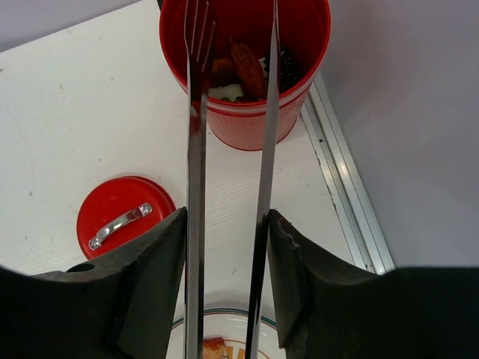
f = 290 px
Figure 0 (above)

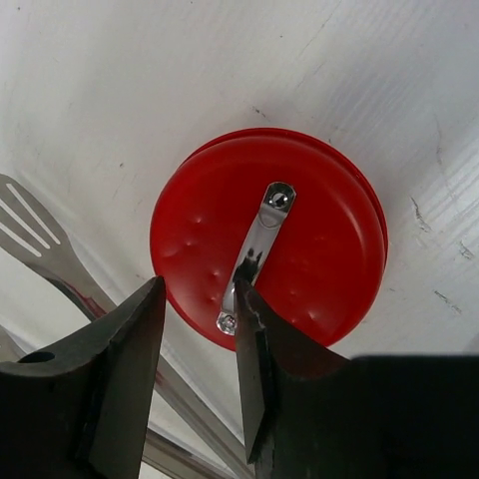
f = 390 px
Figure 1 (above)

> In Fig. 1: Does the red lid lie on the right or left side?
right
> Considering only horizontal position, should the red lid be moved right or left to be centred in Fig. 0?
right
